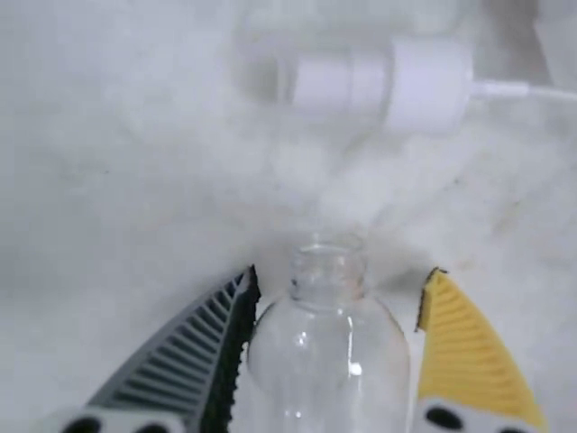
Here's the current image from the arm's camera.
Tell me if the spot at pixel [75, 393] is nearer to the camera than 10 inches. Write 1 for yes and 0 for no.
1
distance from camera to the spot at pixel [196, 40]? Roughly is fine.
5 inches
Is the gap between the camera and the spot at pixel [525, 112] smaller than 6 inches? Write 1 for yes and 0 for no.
1
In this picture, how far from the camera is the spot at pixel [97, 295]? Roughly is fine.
5 inches
